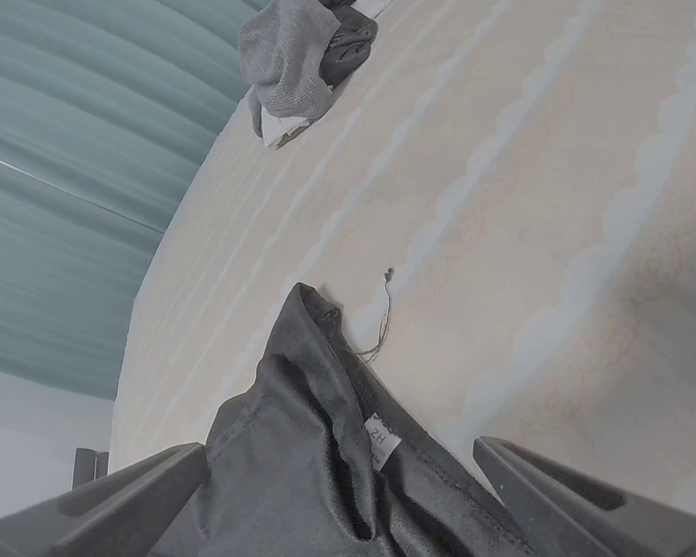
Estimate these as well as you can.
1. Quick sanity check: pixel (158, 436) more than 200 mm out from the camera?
yep
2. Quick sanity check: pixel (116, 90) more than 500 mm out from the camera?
yep
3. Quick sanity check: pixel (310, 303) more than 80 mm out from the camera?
yep
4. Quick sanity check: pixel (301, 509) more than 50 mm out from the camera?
yep
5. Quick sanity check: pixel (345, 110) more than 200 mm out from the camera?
yep
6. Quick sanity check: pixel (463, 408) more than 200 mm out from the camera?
nope
